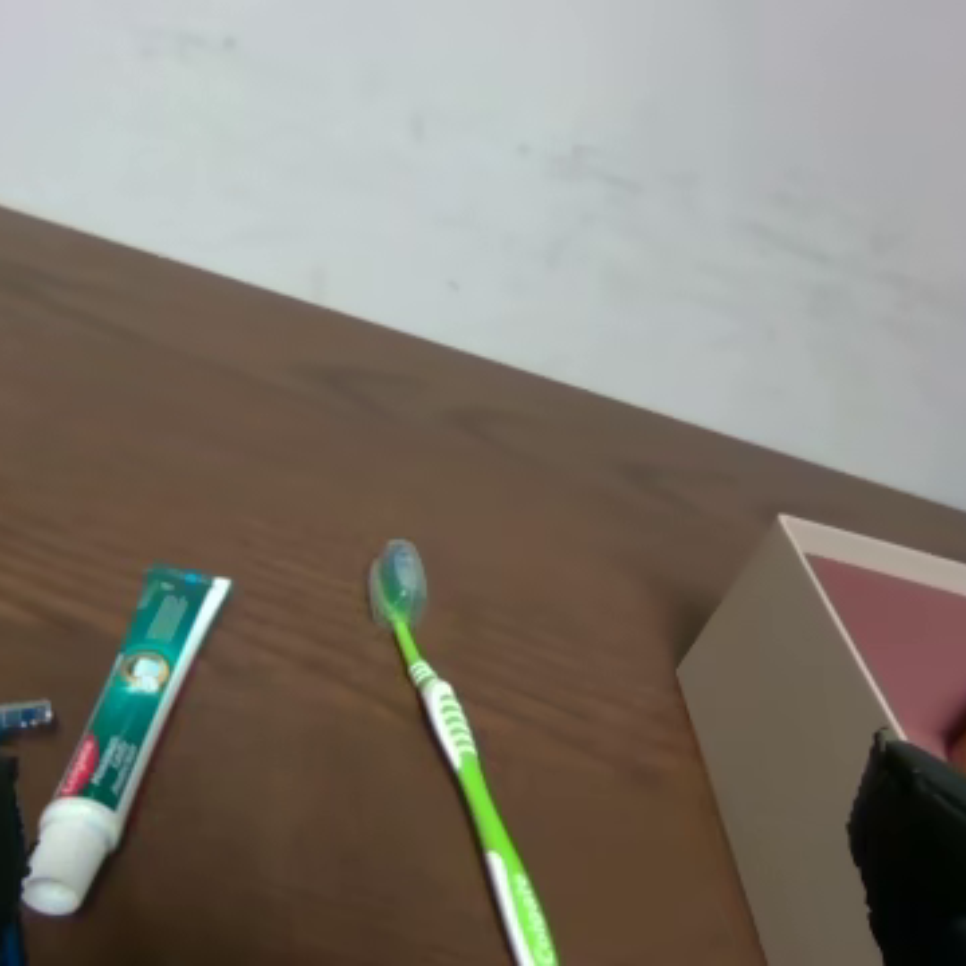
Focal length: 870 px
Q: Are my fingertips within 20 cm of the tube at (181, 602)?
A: Nope.
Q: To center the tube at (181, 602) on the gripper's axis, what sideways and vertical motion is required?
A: Left 9.0 cm, down 11.0 cm.
